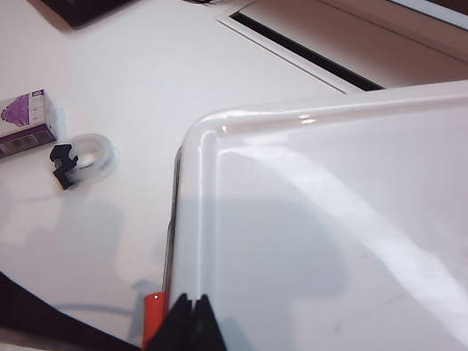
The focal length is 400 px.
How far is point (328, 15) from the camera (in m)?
0.469
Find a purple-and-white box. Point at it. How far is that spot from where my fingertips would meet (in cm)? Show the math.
Where the fingertips would meet: pixel (195, 312), depth ≈ 9.6 cm
Purple-and-white box: pixel (15, 125), depth ≈ 36.9 cm
Forward = object depth − fingertip depth = 36.9 − 9.6 = 27.3 cm
Right of the fingertips ≈ -18.8 cm
Down from the fingertips ≈ -6.4 cm
Total distance = √(forward² + right² + down²) = √(27.3² + (-18.8)² + (-6.4)²) = 33.8 cm
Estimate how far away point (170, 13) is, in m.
0.515
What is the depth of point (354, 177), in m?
0.157
